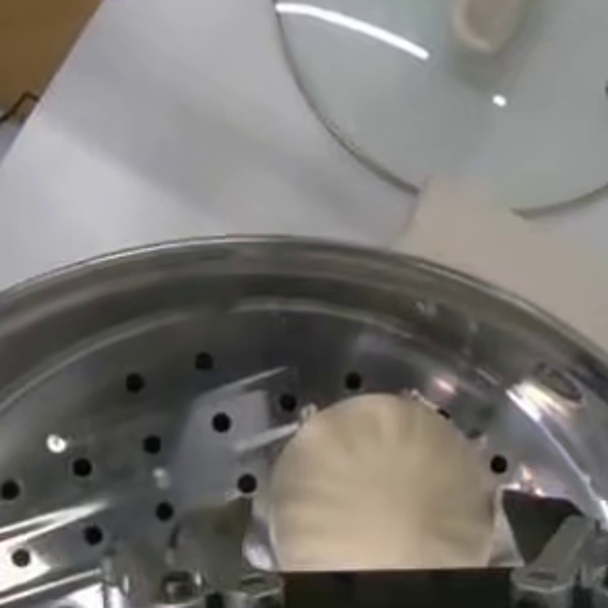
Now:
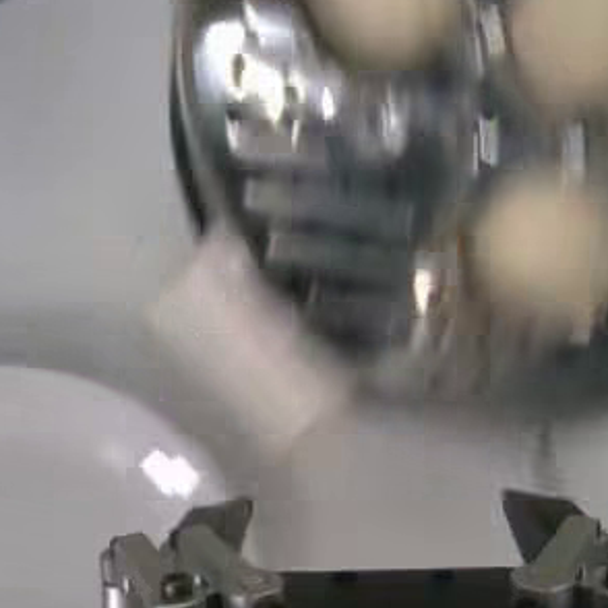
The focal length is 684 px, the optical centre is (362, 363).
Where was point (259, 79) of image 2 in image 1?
out of view
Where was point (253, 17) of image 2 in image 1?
out of view
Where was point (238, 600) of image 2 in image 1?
on the gripper
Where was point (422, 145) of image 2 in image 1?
out of view
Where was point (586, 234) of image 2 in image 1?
out of view
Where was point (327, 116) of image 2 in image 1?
out of view
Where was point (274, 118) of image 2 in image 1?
out of view
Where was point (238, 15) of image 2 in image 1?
out of view
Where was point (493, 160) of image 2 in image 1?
out of view
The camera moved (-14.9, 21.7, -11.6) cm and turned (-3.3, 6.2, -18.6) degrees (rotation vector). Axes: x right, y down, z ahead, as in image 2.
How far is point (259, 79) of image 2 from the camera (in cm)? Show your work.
Match in image 1: out of view, so can't triangulate
Depth by eye ≈ 32.2 cm
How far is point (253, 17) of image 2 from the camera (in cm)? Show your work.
Match in image 1: out of view, so can't triangulate
Depth by eye ≈ 32.0 cm
